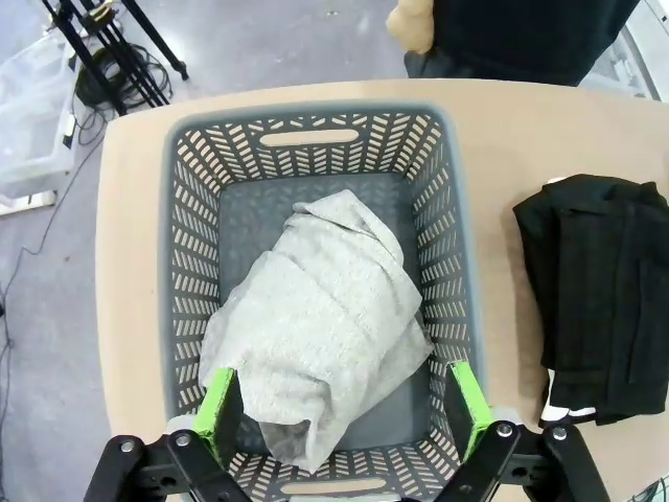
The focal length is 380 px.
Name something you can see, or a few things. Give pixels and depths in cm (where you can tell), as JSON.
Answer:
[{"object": "pale tan counter", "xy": [523, 137], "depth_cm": 40.8}, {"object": "clear plastic storage bin", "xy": [32, 97]}]

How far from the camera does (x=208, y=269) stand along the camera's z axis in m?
0.338

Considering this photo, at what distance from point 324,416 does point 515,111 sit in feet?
1.345

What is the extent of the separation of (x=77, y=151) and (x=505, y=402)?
1.730 meters

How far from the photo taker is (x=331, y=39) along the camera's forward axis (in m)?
1.439

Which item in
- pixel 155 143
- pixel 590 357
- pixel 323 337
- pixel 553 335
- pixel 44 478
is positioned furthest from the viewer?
pixel 44 478

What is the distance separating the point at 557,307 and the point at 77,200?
1623 millimetres

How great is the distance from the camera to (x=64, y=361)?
1.172 meters

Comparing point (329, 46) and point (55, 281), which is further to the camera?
point (329, 46)

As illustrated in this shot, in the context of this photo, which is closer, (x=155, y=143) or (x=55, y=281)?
(x=155, y=143)

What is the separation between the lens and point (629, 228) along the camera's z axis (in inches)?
11.20

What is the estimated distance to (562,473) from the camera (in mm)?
71

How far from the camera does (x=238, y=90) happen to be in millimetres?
1392

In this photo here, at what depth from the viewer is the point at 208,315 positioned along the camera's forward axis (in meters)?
0.329

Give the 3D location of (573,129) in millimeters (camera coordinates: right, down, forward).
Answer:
(317, -163, 413)

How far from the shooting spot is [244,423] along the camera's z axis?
0.343m

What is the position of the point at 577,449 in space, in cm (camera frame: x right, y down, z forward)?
(6.6, 5.3, 7.7)

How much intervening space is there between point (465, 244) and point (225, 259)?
0.235 metres
